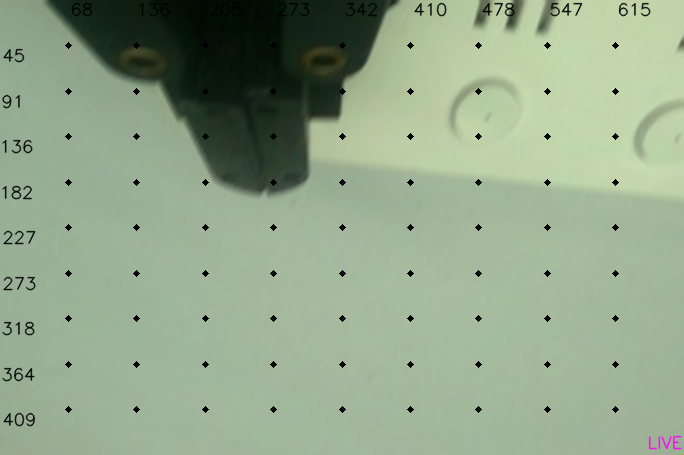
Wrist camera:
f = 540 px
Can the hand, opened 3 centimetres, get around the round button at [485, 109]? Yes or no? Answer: Yes.
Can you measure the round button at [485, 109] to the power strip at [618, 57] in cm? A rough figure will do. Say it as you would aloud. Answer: Three centimetres.
